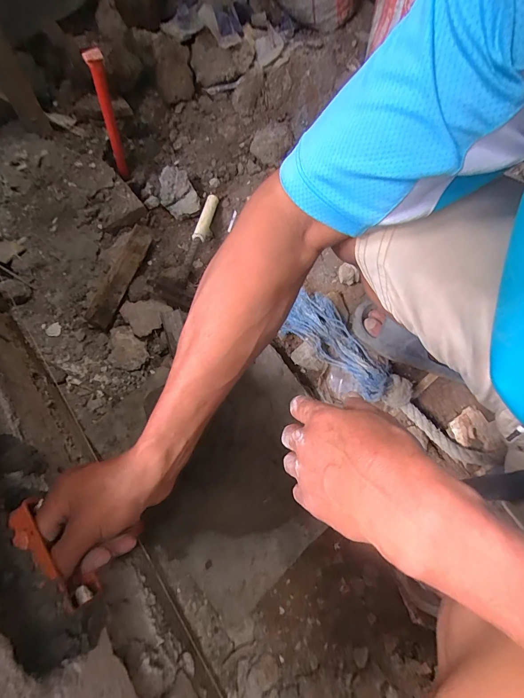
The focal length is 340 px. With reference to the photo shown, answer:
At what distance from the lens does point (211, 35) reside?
80.8 cm

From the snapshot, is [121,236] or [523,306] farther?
[121,236]

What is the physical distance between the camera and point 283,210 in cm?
27.9

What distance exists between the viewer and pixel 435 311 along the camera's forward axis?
0.334 m

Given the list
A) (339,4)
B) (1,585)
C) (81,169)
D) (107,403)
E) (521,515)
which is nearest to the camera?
(1,585)

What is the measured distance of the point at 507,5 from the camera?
17.0cm

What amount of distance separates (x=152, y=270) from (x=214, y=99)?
0.437 m

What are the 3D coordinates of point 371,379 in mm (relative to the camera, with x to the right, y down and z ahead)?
(194, 54, 602)

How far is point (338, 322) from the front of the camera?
0.659 m

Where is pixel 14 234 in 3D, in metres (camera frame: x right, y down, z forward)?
(-0.498, -0.230, 0.681)

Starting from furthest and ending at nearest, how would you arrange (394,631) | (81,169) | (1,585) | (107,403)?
(81,169) > (107,403) > (394,631) > (1,585)

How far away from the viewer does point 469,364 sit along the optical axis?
383 mm

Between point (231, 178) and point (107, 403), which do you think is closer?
point (107, 403)

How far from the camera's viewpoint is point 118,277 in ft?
2.209

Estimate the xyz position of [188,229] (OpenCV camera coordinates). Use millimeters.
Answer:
(-175, -284, 800)

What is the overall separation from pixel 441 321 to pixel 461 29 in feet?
0.744

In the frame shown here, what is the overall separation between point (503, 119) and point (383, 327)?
1.483 ft

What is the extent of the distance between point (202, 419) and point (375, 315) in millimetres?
455

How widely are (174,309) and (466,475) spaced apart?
62.4 cm

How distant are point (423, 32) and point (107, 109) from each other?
71.3cm

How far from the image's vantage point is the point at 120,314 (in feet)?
2.242

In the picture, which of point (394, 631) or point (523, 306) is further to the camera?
point (394, 631)

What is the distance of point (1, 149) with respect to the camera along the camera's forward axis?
74.4cm
